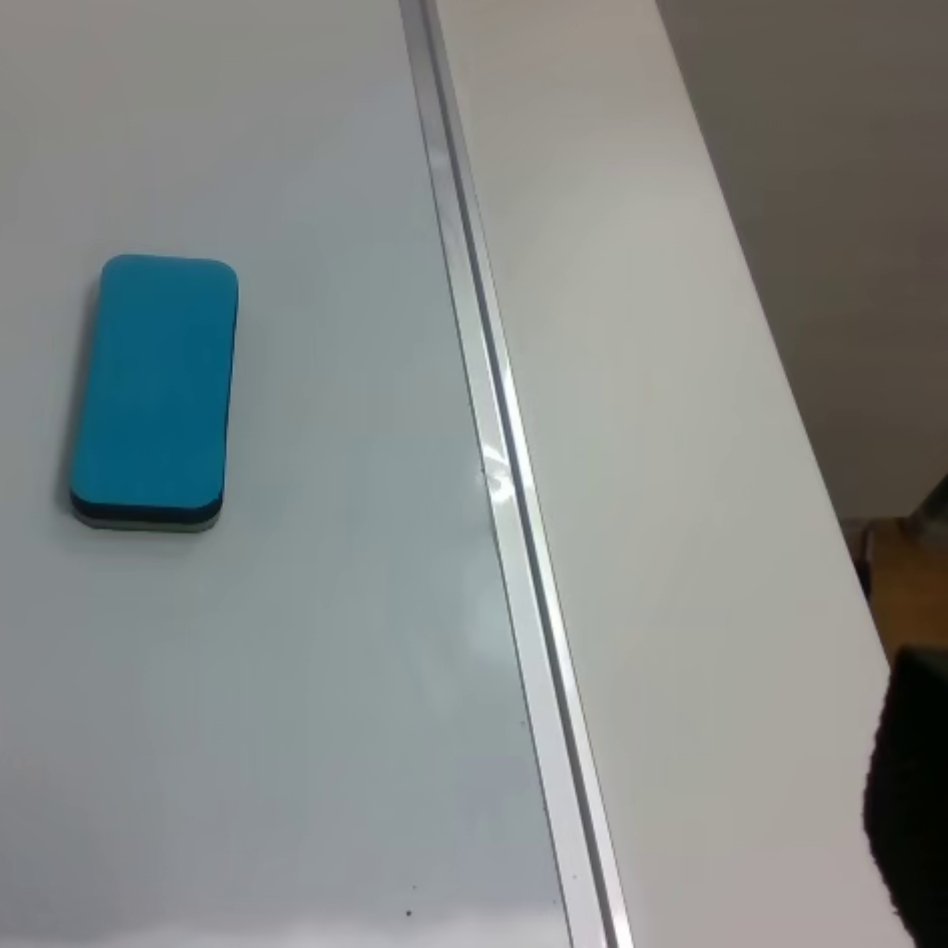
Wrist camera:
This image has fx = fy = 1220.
Find the eraser and give the pixel.
column 155, row 393
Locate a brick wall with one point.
I don't see any brick wall in this image.
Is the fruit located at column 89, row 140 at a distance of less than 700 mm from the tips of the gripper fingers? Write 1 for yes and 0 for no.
I can't see the fruit here.
